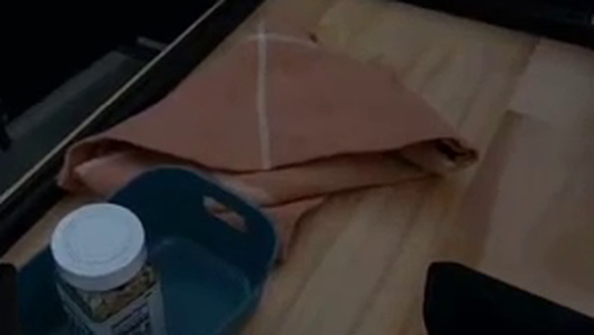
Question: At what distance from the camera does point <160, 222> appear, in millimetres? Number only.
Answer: 424

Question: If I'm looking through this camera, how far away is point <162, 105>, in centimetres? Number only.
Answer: 51.0

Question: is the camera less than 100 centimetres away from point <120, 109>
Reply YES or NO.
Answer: YES

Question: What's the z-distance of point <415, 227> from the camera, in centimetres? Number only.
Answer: 46.8

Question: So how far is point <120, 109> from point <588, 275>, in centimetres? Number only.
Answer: 35.0

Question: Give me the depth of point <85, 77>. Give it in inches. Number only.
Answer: 76.8

